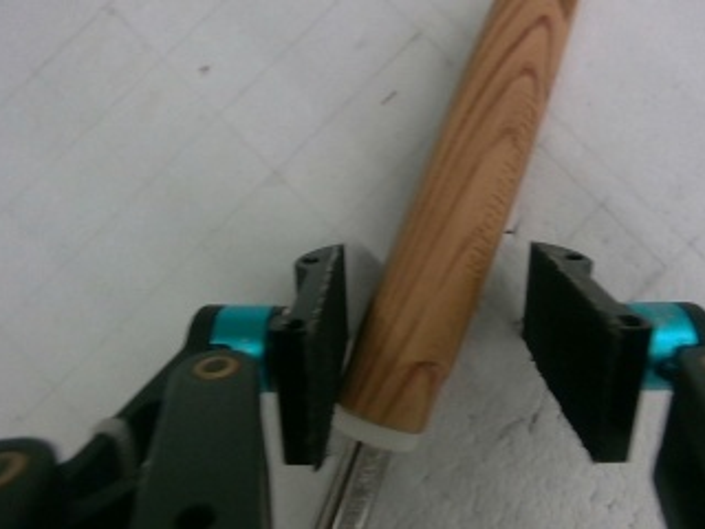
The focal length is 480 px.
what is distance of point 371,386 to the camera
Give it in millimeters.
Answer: 87 millimeters
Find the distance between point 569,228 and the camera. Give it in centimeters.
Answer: 10.5 centimeters
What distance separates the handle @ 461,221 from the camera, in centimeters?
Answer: 8.7 centimeters
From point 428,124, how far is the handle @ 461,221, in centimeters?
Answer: 3.0 centimeters
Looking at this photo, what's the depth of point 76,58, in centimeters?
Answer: 11.4 centimeters
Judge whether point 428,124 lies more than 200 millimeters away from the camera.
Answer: No
